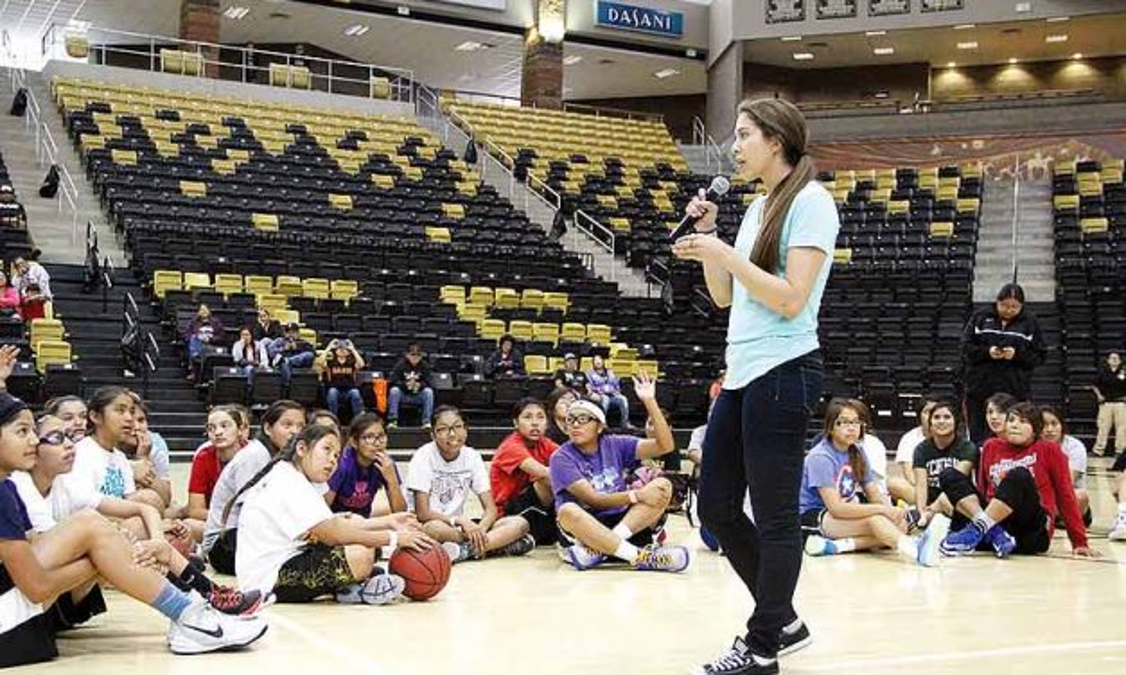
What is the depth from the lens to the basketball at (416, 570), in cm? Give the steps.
Opposite edges: (388, 568), (451, 568)
Physical size across the view ≈ 24.5 cm
Size in pixels = 451 − 388 = 63 px
Focal length ≈ 1240 px
Distance from the camera = focal length × physical size / size in pixels = 1240 × 24.5 / 63 = 482.2 cm
